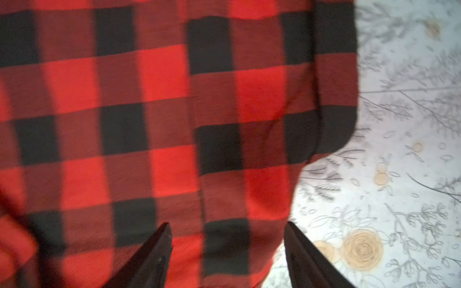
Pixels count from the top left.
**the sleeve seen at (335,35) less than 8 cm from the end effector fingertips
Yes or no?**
No

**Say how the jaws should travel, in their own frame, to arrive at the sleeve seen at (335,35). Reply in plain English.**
Measured from the fingertips in the tool frame, the sleeve seen at (335,35) lies 9 cm to the right, 10 cm up and 9 cm forward.

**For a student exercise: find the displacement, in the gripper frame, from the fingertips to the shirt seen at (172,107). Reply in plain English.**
Move 4 cm to the left, 5 cm up and 7 cm forward.

